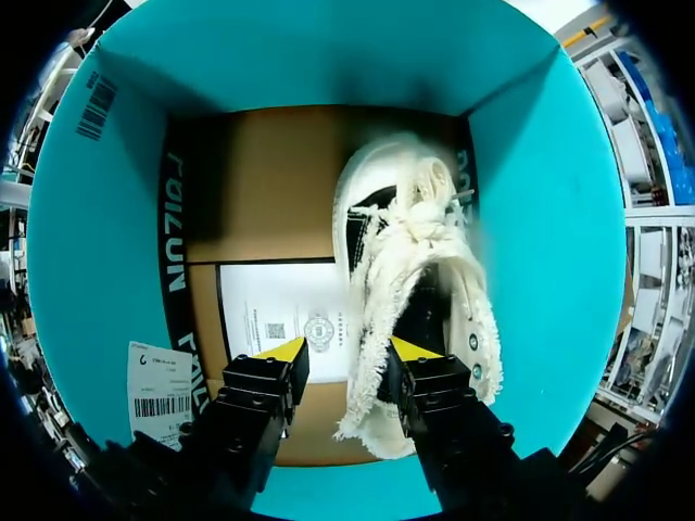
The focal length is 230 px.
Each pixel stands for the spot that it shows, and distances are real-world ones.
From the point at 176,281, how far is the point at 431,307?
7.57 inches

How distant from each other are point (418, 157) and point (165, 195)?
0.19 m

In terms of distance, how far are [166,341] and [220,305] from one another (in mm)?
61

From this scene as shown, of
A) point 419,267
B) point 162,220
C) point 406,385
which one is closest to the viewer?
point 406,385

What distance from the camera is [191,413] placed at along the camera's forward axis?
0.430 feet

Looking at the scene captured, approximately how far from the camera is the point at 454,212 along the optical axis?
121 millimetres

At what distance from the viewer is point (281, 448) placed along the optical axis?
0.18m

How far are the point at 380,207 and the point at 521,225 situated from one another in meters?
0.10

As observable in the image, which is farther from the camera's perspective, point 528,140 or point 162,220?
point 162,220

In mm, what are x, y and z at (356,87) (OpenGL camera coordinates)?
(7, 135, -146)

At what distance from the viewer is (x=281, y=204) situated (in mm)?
177

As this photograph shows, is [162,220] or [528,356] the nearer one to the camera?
[528,356]

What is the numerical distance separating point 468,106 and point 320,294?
216 mm

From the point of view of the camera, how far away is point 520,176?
0.12 meters

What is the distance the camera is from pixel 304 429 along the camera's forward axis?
18.6cm

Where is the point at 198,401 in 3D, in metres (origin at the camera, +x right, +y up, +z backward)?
(-0.137, -0.133, -0.147)

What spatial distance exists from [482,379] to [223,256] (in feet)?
0.68

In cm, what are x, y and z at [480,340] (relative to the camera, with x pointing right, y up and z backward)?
(7.3, -4.5, -10.4)

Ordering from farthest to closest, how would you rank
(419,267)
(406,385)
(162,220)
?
(162,220) → (419,267) → (406,385)

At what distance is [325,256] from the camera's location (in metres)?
0.18

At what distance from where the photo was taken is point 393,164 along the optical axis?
0.419 feet

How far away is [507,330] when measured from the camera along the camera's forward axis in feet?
0.43

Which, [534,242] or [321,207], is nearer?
[534,242]
